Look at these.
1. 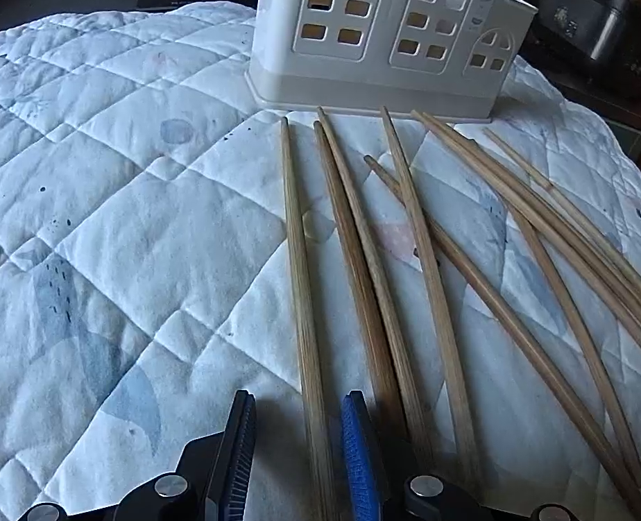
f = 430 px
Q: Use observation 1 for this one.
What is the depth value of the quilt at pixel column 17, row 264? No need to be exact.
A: 14 centimeters.
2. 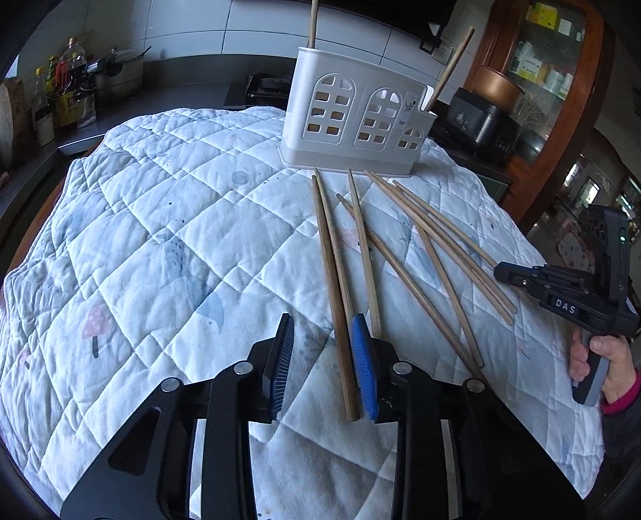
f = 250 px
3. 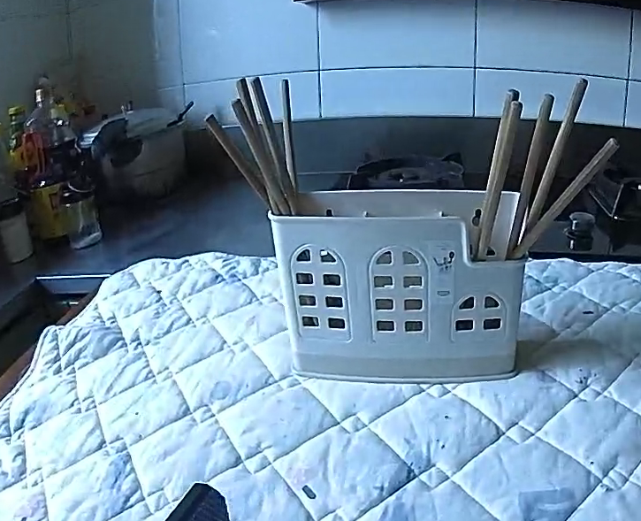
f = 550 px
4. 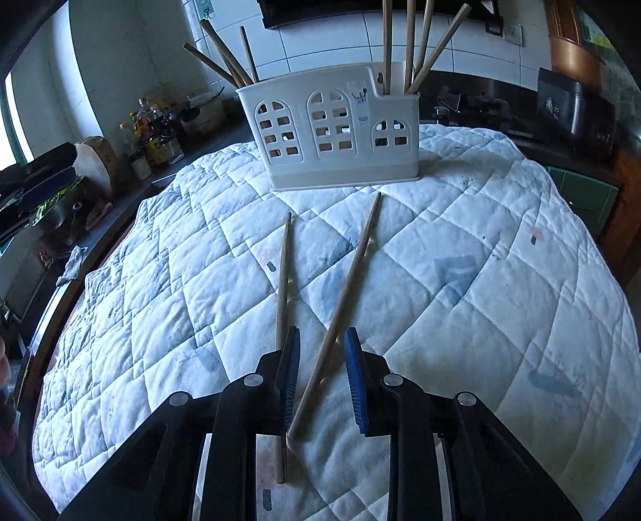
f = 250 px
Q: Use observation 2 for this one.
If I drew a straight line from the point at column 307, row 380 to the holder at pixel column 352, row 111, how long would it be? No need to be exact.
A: 26 centimeters.
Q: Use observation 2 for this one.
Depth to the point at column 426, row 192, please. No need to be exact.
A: 32 centimeters.
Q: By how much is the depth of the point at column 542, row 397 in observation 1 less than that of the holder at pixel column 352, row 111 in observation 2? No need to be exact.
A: 9 centimeters.
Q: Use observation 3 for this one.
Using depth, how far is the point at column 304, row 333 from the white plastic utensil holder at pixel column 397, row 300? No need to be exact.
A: 8 centimeters.
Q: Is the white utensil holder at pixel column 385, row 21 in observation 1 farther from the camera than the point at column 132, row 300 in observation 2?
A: Yes.
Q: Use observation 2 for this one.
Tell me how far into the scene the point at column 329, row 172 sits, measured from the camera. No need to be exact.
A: 29 centimeters.
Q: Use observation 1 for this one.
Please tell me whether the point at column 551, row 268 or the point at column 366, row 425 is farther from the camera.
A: The point at column 551, row 268.
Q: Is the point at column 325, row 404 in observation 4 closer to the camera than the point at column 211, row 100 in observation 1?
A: Yes.
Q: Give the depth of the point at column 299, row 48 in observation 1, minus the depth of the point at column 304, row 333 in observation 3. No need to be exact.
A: -21 centimeters.
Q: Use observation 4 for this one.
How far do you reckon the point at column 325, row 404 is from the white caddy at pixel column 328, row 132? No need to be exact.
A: 25 centimeters.
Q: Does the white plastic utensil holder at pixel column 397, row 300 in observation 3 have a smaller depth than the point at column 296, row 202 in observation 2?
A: No.
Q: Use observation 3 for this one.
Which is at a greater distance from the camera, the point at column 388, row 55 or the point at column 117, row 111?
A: The point at column 117, row 111.
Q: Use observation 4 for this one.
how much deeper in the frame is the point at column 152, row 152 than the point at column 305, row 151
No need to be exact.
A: 40 centimeters.
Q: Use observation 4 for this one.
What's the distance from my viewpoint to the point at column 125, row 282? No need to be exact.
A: 25 centimeters.
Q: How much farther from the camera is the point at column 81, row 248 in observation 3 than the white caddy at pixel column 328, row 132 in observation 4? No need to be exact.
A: 70 centimeters.
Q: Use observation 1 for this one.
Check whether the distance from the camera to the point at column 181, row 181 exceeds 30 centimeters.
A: No.
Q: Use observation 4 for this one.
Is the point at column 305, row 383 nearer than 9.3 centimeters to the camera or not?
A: No.
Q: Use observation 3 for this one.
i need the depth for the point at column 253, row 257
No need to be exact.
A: 71 centimeters.
